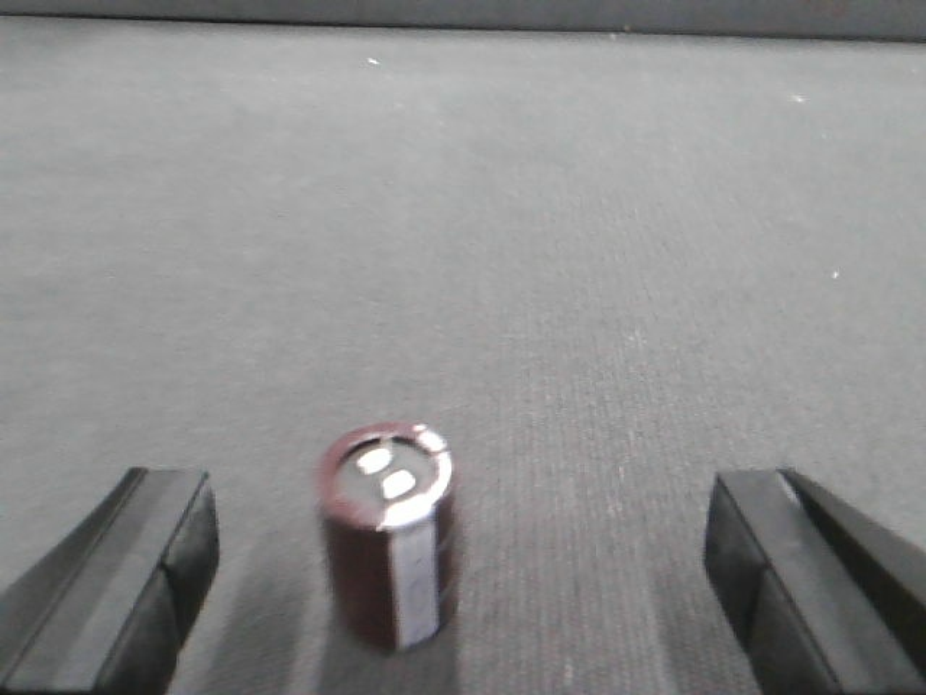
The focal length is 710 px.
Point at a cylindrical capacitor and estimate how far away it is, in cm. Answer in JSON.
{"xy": [387, 477], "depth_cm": 14.5}
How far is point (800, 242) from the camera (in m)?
0.342
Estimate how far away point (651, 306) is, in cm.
28.7
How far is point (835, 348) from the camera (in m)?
0.271
